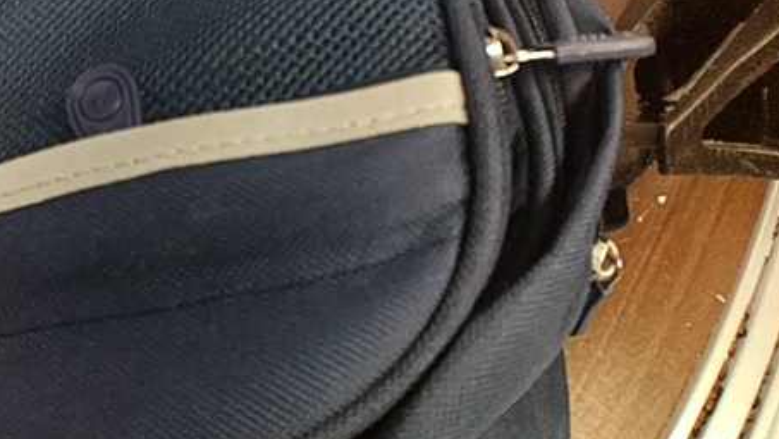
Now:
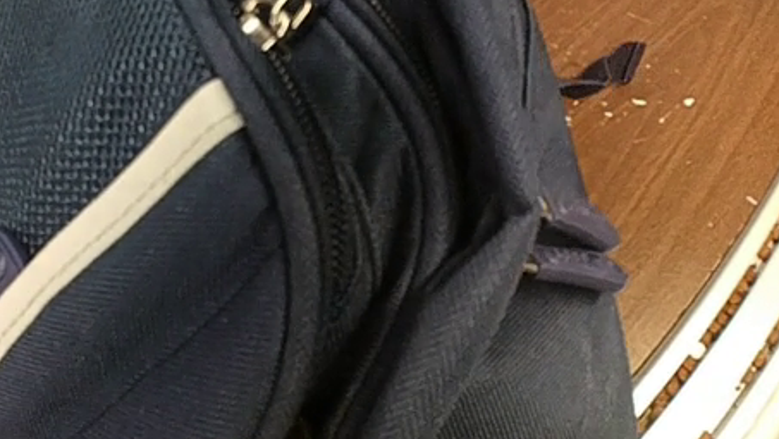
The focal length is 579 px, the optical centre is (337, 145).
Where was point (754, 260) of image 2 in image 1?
[726, 357]
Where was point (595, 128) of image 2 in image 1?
hidden
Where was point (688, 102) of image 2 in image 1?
[662, 200]
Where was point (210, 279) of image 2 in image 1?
moved
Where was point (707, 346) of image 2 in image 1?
out of view
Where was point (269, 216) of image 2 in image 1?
moved
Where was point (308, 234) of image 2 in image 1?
moved
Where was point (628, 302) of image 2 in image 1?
[625, 407]
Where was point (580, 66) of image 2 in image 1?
hidden
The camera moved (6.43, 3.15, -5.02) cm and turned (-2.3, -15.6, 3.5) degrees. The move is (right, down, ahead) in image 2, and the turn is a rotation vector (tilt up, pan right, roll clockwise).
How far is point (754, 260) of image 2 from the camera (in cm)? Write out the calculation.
Match in image 1: (726, 357)
Lens distortion: too large to triangulate
Depth by eye ≈ 23.7 cm
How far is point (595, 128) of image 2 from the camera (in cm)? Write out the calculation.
Match in image 1: hidden, so can't triangulate
Depth by eye ≈ 29.1 cm
